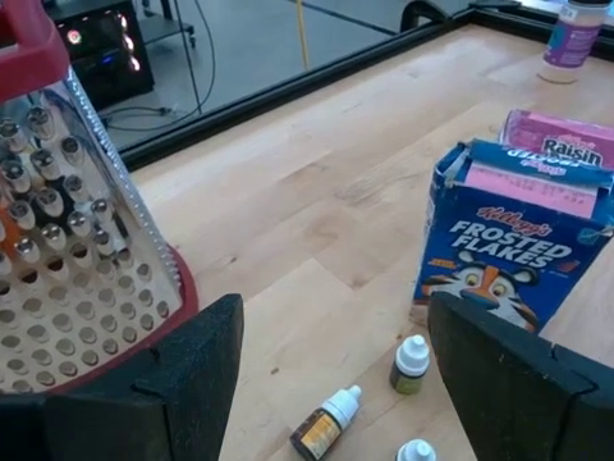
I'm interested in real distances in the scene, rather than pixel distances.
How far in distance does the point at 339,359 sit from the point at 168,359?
0.209 metres

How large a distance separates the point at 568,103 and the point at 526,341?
20.29 inches

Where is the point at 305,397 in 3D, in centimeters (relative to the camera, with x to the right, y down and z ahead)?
(-0.1, 10.0, 24.7)

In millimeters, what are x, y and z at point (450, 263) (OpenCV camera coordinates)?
(79, 18, 230)

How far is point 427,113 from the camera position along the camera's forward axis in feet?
1.568

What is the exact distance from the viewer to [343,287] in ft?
1.000

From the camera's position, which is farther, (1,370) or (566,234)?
(1,370)

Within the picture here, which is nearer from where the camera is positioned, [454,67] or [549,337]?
[549,337]

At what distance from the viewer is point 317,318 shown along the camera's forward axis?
0.941 feet

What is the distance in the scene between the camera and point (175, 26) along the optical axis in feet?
9.424

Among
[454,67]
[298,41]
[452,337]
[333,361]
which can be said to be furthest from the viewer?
[298,41]

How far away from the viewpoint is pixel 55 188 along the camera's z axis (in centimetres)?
18.2

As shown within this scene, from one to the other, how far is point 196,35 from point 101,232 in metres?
3.338

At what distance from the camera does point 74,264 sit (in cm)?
21.0

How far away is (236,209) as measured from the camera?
37.0 cm

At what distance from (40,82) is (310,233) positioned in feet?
0.736

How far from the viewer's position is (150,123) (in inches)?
88.73
